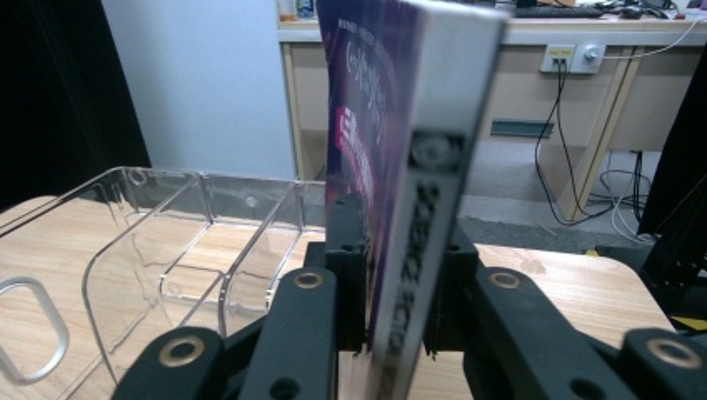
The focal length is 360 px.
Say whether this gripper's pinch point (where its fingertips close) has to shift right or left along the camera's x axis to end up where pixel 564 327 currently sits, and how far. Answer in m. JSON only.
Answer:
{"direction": "right", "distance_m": 0.027}

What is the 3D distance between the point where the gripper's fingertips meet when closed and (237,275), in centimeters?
12.2

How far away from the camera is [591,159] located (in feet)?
4.481

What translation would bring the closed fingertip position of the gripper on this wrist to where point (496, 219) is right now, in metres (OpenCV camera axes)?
(0.599, 0.077, 1.423)

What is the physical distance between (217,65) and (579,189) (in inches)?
60.41

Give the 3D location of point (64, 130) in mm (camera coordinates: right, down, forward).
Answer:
(-1104, -263, 1375)

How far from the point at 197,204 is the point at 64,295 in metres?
0.113

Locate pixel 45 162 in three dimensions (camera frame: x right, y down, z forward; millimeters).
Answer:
(-1201, -145, 1407)

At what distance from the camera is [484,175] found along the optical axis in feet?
5.710

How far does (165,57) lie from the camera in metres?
1.454

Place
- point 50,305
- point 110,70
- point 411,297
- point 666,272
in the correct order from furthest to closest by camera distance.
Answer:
1. point 110,70
2. point 666,272
3. point 50,305
4. point 411,297

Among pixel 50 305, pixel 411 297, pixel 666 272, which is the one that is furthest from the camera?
pixel 666 272

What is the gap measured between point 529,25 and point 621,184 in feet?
2.693

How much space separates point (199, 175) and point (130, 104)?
4.965 feet

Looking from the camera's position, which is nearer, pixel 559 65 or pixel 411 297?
pixel 411 297

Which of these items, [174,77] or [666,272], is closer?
[666,272]

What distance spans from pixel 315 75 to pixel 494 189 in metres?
0.979

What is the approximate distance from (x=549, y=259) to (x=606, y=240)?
4.288 ft

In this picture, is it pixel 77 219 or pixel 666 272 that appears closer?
pixel 77 219

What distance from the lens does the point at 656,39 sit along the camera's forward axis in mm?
1099

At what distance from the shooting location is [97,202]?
11.09 inches

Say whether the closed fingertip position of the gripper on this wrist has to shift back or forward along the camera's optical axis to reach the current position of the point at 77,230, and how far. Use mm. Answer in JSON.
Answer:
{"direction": "forward", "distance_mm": 158}

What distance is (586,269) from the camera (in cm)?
38.2

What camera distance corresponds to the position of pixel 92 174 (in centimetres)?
146.2

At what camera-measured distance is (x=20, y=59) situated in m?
1.247

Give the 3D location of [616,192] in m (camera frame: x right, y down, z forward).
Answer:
(1.115, -0.030, 1.523)

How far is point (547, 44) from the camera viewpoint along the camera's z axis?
115.7cm
